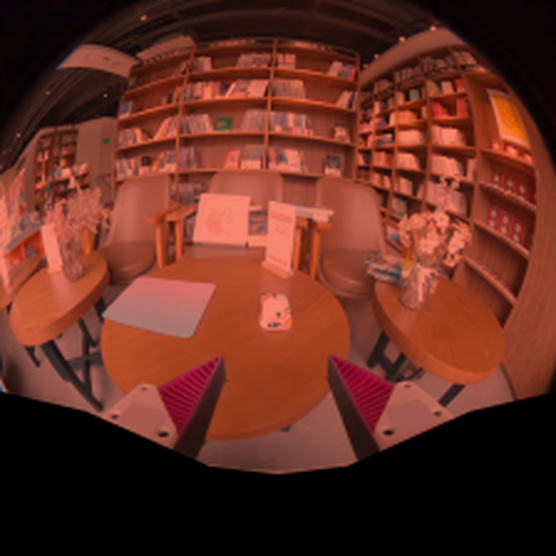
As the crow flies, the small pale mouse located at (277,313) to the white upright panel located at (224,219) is 83 cm.
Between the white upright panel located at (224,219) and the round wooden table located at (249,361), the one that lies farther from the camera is the white upright panel.
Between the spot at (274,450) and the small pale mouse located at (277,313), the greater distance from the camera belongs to the spot at (274,450).
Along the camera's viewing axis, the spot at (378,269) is 69 cm out.
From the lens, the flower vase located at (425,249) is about 41 cm away.
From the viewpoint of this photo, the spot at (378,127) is 275 cm away.
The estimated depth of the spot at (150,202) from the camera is 111 cm.
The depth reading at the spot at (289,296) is 56 cm.
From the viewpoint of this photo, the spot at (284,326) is 44 cm away.
